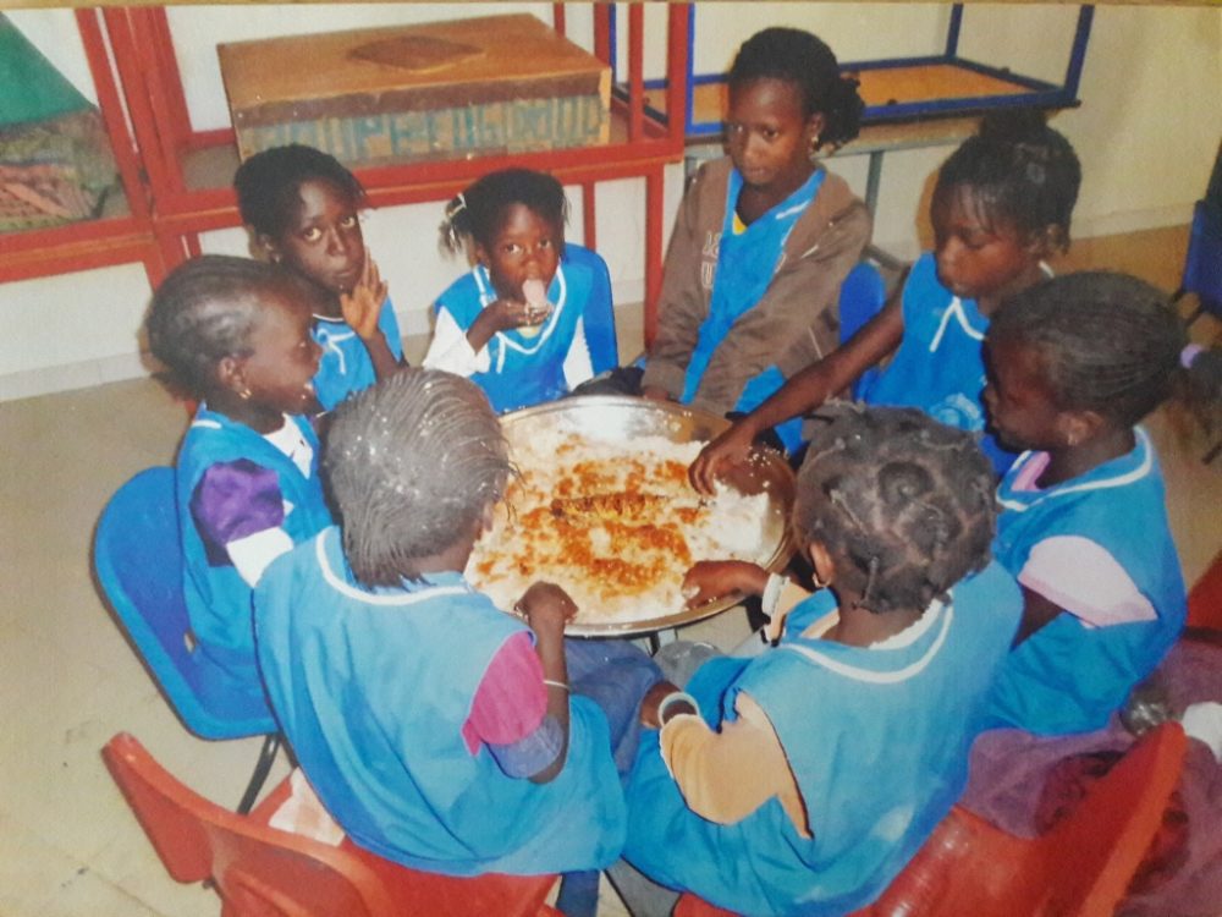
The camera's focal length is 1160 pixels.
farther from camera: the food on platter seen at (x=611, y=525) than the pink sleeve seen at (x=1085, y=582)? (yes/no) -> Yes
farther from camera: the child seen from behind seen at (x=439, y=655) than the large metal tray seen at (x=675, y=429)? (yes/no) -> No
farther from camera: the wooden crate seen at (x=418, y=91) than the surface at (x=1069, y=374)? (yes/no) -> Yes
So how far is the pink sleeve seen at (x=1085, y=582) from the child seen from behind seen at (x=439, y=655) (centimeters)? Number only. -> 79.1
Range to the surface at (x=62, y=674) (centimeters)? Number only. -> 222.9
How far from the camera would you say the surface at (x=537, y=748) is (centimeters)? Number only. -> 130.6
